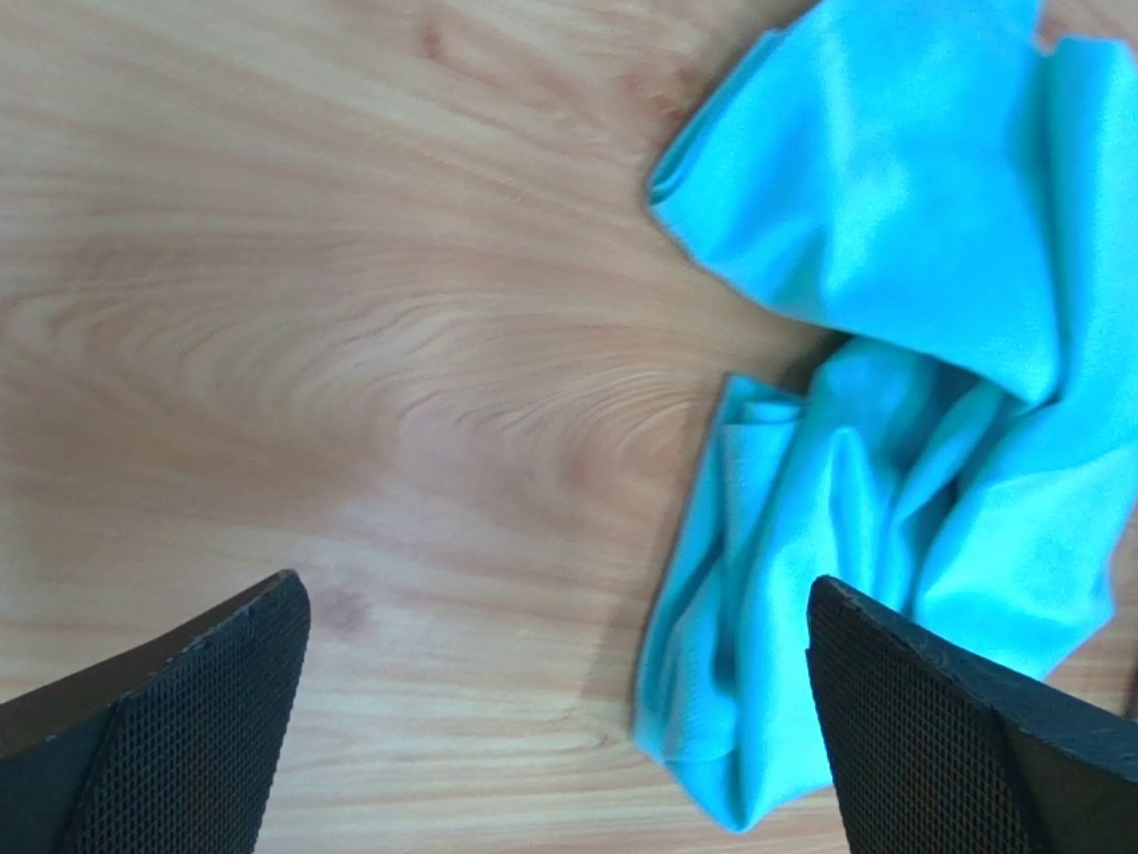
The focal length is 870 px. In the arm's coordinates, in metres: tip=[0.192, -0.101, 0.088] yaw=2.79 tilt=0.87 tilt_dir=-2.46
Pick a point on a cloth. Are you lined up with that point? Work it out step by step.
Cloth: pixel (929, 184)
Where the gripper would land if it went straight down: (382, 510)
Gap right in the image ≈ 0.150 m
Gap up in the image ≈ 0.089 m
Image right, in the arm's axes = (cos(yaw), sin(yaw)) = (cos(2.79), sin(2.79)) = (-0.939, 0.344)
Image up, in the arm's axes = (-sin(yaw), cos(yaw)) = (-0.344, -0.939)
Move = gap right × image right + gap up × image up = 0.150 × (-0.939, 0.344) + 0.089 × (-0.344, -0.939) = (-0.171, -0.032) m
Target = tip + move = (0.192, -0.101) + (-0.171, -0.032) = (0.021, -0.133) m
Length of the move = √((-0.171)² + (-0.032)²) = 0.174 m
Lined up (within 0.02 m)? 0.174 ≥ 0.02, so no
